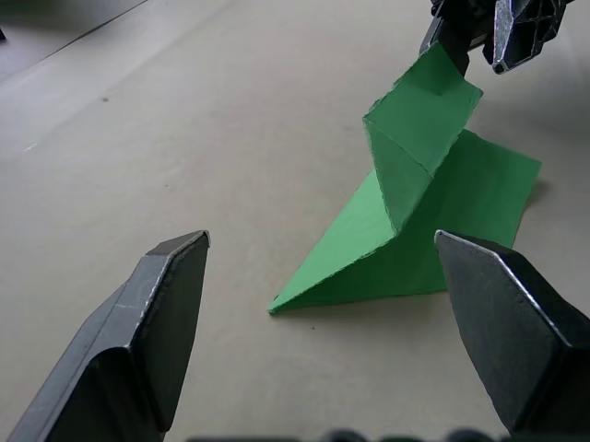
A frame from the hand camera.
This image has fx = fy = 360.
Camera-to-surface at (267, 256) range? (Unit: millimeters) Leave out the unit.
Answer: 153
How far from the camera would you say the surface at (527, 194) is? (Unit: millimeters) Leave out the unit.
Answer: 186
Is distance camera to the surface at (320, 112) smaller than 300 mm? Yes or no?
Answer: Yes
